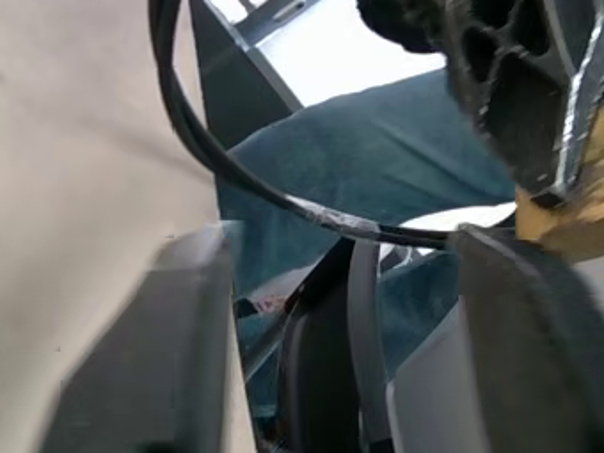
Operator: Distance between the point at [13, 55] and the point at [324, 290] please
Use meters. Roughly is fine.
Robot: Looks like 0.38 meters.
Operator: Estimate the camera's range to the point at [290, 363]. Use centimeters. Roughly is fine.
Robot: 54 centimeters.
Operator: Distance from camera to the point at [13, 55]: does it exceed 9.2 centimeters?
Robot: Yes
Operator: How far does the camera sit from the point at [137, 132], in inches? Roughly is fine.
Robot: Depth: 11 inches.
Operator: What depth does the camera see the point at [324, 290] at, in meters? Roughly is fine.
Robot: I'd say 0.58 meters.
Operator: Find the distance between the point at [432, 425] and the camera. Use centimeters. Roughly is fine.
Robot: Close to 26 centimeters.
